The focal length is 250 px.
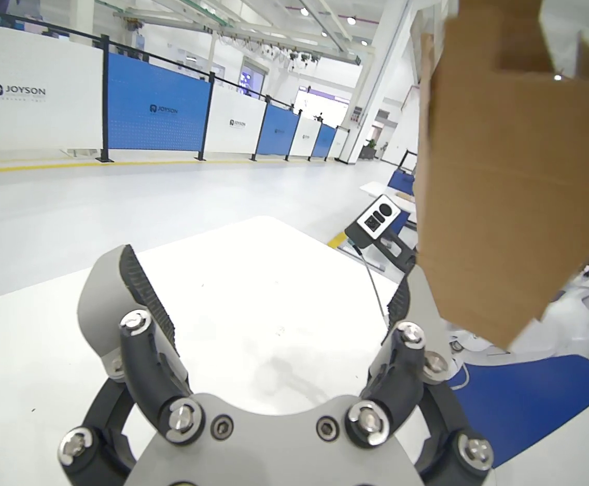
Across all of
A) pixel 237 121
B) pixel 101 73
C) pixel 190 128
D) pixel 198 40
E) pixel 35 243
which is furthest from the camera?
pixel 198 40

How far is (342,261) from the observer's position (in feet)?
2.43

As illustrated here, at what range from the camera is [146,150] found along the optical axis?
294.1cm

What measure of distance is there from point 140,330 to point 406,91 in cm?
814.9

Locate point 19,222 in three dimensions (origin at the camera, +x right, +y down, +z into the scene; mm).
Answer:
(-1718, -136, 1335)

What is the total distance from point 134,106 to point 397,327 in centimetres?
342.4

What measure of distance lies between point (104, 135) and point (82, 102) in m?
0.36

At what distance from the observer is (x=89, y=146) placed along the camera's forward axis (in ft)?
7.75

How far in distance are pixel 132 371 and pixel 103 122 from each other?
10.759 feet

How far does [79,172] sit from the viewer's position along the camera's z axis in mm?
2157

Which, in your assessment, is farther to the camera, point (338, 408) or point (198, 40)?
point (198, 40)

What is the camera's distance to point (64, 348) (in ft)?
0.86

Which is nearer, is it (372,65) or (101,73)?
(101,73)

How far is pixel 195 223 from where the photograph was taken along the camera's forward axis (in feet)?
6.79

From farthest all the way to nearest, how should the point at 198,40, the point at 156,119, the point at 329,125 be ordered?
the point at 329,125, the point at 198,40, the point at 156,119

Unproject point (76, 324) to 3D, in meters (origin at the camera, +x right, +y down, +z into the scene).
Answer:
(-0.293, 0.109, 0.295)

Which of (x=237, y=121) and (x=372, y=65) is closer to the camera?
(x=237, y=121)

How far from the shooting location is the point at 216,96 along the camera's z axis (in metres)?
3.45

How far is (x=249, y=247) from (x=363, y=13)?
722.7 cm

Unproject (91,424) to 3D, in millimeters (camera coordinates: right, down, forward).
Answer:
(-61, 55, 63)

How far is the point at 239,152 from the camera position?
14.042 feet

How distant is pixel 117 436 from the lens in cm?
6.5

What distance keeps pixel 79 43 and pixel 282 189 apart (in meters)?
2.70
